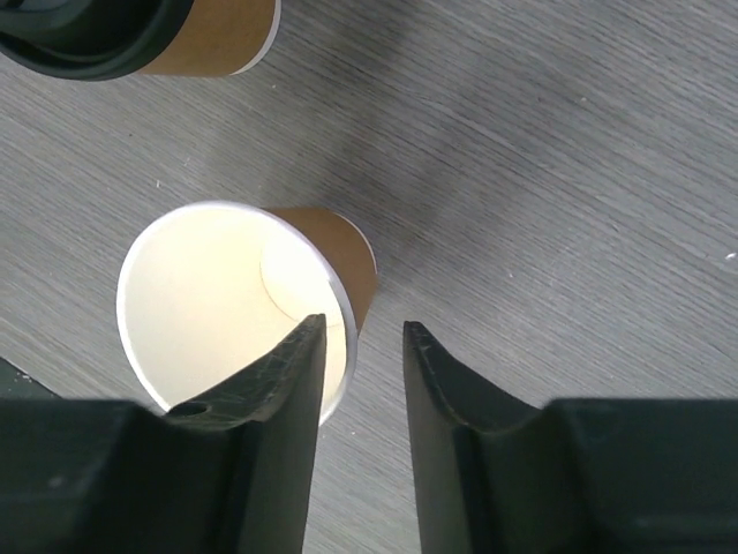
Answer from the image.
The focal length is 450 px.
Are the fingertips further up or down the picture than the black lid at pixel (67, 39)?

down

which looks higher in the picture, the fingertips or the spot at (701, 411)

the fingertips

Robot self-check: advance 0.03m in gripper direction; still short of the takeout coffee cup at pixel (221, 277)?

yes

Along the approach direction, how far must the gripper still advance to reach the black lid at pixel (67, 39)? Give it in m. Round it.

approx. 0.05m

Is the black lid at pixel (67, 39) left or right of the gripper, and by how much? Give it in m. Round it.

left: 0.08m

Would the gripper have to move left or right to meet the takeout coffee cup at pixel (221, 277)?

left

